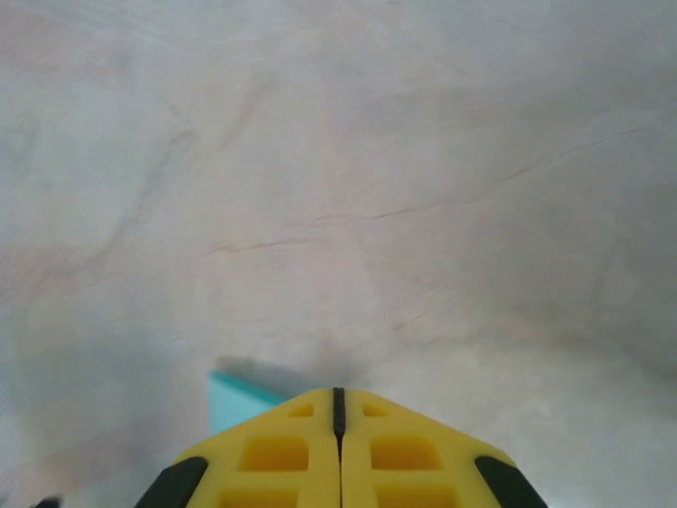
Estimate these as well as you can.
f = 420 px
How far is the point at (167, 306) from where the picture was taken? [millimetres]
Answer: 214mm
So how far is the point at (349, 409) from the point at (167, 306)? [millimetres]
Answer: 162mm
Depth to the point at (349, 409), please. [millimetres]
Answer: 79mm
Let me know the depth of the point at (129, 310). [millimetres]
Answer: 240mm
Could you estimate how far the point at (347, 349) is from the camera? [millimetres]
Answer: 144mm
Would the point at (516, 302) be more than 200mm from the camera in this shot?
Answer: no
depth of the point at (670, 243)
[millimetres]
Answer: 88mm
